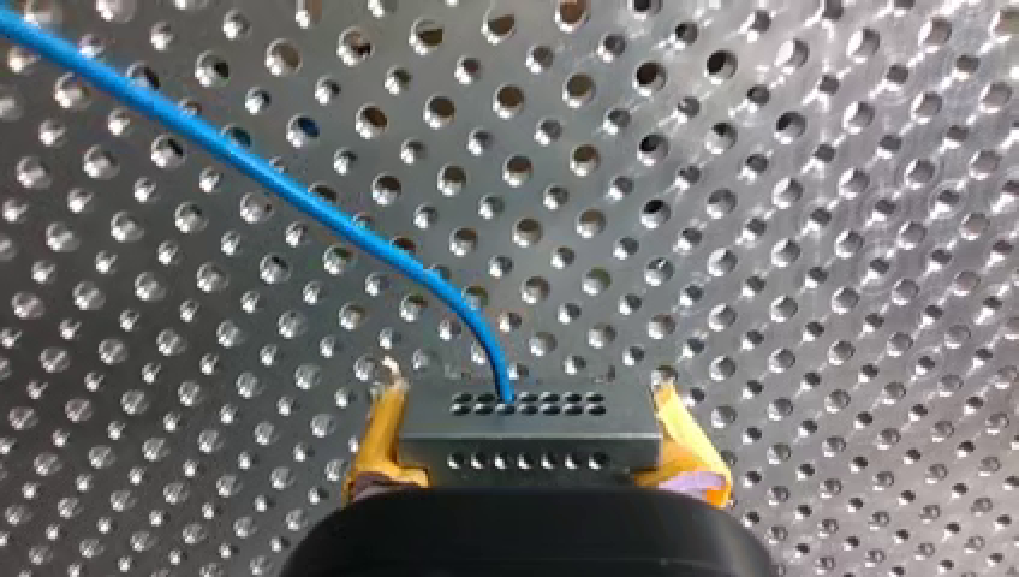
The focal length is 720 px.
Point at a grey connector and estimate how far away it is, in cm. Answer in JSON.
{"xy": [529, 445], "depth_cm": 11.2}
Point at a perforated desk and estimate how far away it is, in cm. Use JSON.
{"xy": [779, 241], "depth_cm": 23.6}
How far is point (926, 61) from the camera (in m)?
0.207
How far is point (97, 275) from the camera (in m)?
0.228
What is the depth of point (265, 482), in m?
0.266
